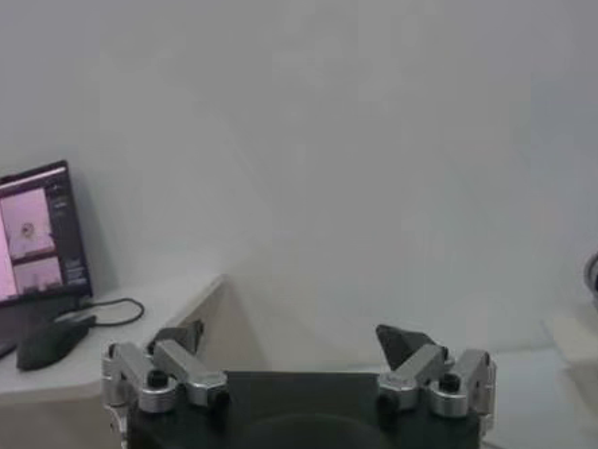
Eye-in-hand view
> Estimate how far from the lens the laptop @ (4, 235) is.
823mm
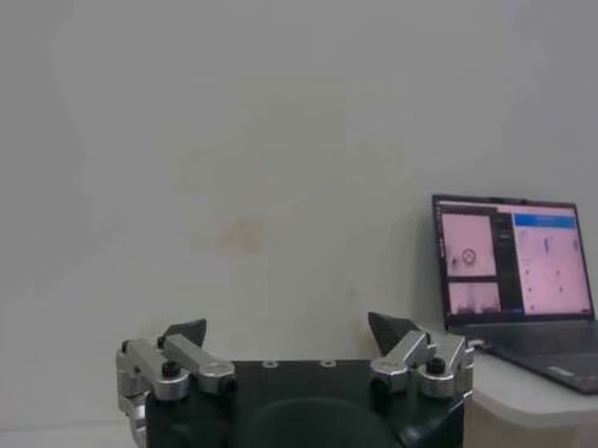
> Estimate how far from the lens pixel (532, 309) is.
790mm
